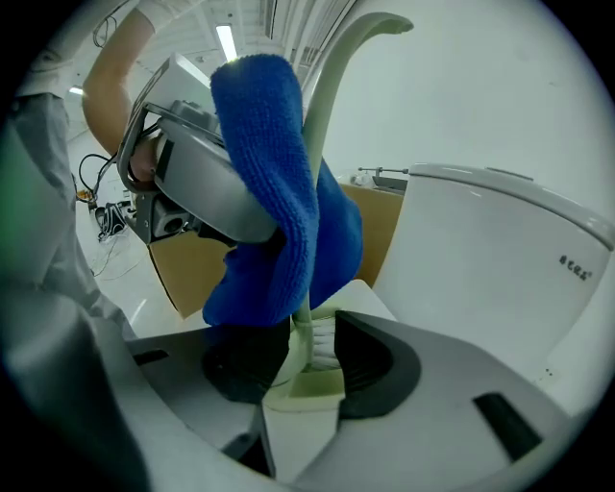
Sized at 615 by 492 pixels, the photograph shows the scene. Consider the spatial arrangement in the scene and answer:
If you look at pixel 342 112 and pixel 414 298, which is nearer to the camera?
pixel 414 298

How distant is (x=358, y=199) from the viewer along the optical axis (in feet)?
1.183

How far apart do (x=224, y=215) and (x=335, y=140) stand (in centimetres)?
131.7

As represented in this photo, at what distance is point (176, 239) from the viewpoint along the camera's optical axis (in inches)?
11.24

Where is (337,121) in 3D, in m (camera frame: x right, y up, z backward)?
(0.239, 1.013, -0.992)

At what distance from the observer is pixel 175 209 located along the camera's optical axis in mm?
109

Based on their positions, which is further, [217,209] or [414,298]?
[414,298]

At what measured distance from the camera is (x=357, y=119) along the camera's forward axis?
72.7 centimetres

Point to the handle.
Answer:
[331, 86]

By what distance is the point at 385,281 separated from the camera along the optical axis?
31.7cm

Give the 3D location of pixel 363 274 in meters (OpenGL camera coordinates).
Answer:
(0.189, -0.110, -0.479)

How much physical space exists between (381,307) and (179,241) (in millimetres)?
489

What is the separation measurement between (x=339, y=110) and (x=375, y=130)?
24.74 inches

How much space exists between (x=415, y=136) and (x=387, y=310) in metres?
0.593

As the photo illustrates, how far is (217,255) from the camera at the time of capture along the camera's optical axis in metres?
0.332

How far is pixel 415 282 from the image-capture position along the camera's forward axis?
0.236 m

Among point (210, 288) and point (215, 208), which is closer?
point (215, 208)

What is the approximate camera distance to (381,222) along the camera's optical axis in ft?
1.340

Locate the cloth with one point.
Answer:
(280, 211)
